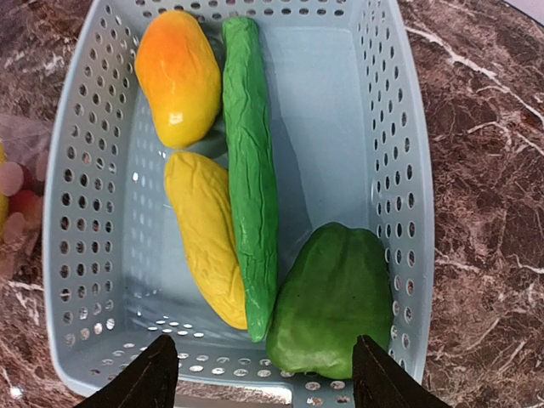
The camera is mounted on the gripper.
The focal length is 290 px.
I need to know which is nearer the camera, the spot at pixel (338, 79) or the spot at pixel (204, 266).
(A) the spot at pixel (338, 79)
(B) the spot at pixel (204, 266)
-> (B) the spot at pixel (204, 266)
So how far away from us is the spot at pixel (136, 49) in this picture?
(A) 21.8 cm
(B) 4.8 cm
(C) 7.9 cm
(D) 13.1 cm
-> (A) 21.8 cm
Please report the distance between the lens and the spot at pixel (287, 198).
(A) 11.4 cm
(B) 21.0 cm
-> (B) 21.0 cm
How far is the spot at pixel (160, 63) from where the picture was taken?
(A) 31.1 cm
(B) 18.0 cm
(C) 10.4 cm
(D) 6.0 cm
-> (B) 18.0 cm
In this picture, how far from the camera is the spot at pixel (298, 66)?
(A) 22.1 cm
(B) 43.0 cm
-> (A) 22.1 cm
